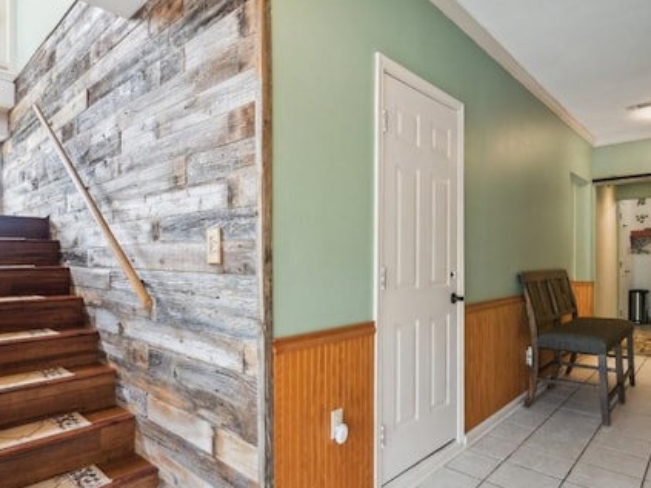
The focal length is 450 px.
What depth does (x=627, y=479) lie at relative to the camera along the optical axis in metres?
2.46

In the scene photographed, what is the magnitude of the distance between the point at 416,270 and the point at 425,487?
1115 millimetres

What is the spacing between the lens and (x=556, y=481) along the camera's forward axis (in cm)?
243

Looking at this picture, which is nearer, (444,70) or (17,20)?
(444,70)

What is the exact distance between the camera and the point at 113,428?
2141mm

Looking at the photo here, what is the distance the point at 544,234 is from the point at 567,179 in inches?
40.3

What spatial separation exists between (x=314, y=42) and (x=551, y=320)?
3.13 metres

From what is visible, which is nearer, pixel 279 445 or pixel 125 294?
pixel 279 445

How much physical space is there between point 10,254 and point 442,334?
2877mm

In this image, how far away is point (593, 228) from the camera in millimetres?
5594

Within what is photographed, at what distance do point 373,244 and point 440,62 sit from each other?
4.11 ft

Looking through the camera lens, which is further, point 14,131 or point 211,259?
point 14,131

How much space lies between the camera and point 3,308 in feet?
7.96

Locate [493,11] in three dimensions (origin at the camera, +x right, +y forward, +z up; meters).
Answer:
(0.98, 2.75, 1.37)

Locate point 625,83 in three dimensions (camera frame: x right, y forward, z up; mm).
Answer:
(2464, 3902, 1319)

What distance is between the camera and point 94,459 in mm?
2073

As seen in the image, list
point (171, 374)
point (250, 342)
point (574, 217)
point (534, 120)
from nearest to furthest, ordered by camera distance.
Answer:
point (250, 342) < point (171, 374) < point (534, 120) < point (574, 217)

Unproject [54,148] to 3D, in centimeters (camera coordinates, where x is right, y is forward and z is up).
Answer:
(-191, 305, 67)

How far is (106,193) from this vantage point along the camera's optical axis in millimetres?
2468

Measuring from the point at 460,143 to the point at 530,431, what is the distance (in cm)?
197

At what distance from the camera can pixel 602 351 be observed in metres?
3.21

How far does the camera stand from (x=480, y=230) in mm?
3063

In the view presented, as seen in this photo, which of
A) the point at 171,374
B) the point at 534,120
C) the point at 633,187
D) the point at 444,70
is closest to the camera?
the point at 171,374
